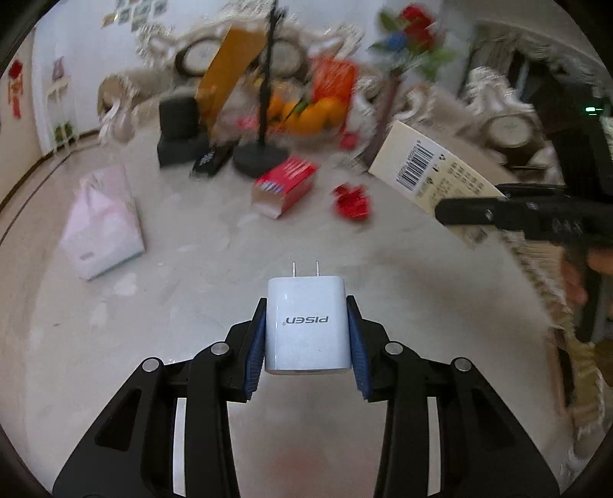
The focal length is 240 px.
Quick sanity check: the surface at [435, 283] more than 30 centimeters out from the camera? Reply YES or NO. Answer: NO
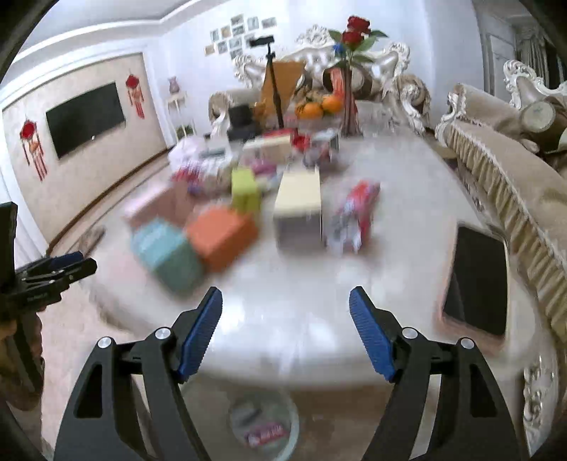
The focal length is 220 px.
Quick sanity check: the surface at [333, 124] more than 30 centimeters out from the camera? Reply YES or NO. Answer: YES
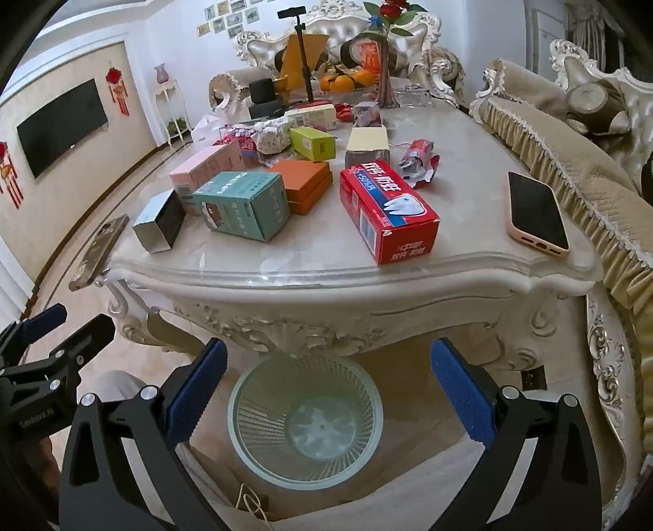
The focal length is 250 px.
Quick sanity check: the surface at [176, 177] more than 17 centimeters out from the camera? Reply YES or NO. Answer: YES
